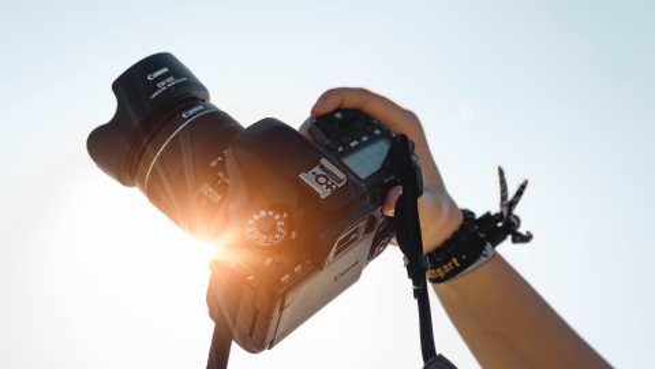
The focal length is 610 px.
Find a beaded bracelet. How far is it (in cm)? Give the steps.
Pixel: (478, 238)
Edge pixels: (430, 280), (527, 185)
Size in pixels = √((527 - 430)² + (280 - 185)²) = 136 px
Actual size ≈ 9.8 cm
Depth = focal length × actual size / size in pixels = 610 × 9.8 / 136 = 44.0 cm
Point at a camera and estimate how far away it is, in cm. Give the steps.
Pixel: (254, 190)
Edge pixels: (112, 86), (366, 264)
Size in pixels = √((366 - 112)² + (264 - 86)²) = 310 px
Actual size ≈ 16.9 cm
Depth = focal length × actual size / size in pixels = 610 × 16.9 / 310 = 33.3 cm
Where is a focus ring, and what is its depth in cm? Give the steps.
Pixel: (187, 161)
Edge pixels: (157, 207), (223, 112)
Size in pixels = √((223 - 157)² + (207 - 112)²) = 116 px
Actual size ≈ 7.6 cm
Depth = focal length × actual size / size in pixels = 610 × 7.6 / 116 = 40.0 cm
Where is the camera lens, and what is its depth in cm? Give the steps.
Pixel: (167, 140)
Edge pixels: (135, 64), (204, 223)
Size in pixels = √((204 - 135)² + (223 - 64)²) = 173 px
Actual size ≈ 11.9 cm
Depth = focal length × actual size / size in pixels = 610 × 11.9 / 173 = 42.0 cm
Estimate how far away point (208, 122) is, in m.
0.412
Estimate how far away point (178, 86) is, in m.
0.431
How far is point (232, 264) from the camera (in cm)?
31.0
